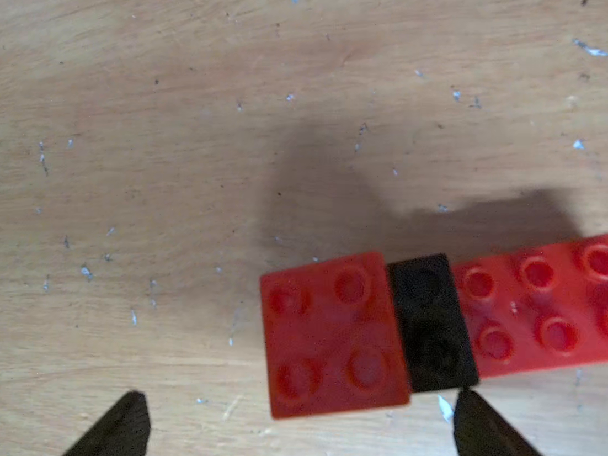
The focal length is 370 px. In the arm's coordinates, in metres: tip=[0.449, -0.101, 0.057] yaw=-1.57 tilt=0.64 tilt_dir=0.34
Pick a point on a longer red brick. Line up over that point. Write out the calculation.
Longer red brick: pixel (557, 306)
Spot straight below the gripper: (292, 409)
Offset right in the picture ≈ 0.072 m
Offset up in the picture ≈ 0.022 m
Picture right, in the arm's axes = (cos(yaw), sin(yaw)) = (cos(-1.57), sin(-1.57)) = (0.001, -1.000)
Picture up, in the arm's axes = (-sin(yaw), cos(yaw)) = (1.000, 0.001)
Move = offset right * picture right + offset up * picture up = 0.072 * (0.001, -1.000) + 0.022 * (1.000, 0.001) = (0.022, -0.072) m
New position = tip + move = (0.449, -0.101) + (0.022, -0.072) = (0.471, -0.173) m
Distance to move = sqrt(0.022^2 + (-0.072)^2) = 0.075 m
Already lined up (within 0.02 m)? 0.075 >= 0.02, so no
